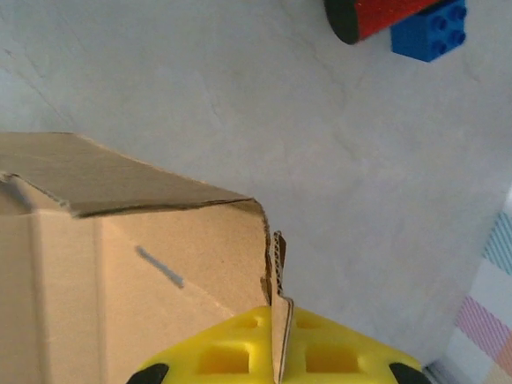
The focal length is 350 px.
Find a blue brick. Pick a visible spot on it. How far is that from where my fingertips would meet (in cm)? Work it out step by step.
Where the fingertips would meet: at (278, 326), depth ≈ 9.3 cm
Blue brick: at (430, 26), depth ≈ 22.2 cm
Forward = object depth − fingertip depth = 22.2 − 9.3 = 12.9 cm
Right of the fingertips ≈ 10.0 cm
Down from the fingertips ≈ -14.4 cm
Straight-line distance = √(forward² + right² + down²) = √(12.9² + 10.0² + (-14.4)²) = 21.8 cm
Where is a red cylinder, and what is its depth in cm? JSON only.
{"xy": [395, 4], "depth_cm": 20.4}
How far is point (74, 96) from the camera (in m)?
0.19
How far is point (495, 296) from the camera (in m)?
0.52
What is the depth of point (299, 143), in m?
0.27
